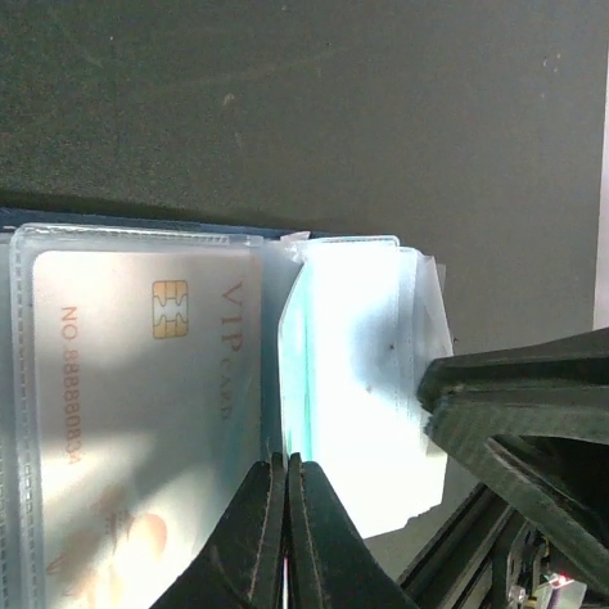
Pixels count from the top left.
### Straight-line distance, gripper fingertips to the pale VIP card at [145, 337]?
around 3.9 cm

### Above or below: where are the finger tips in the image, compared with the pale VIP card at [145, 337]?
below

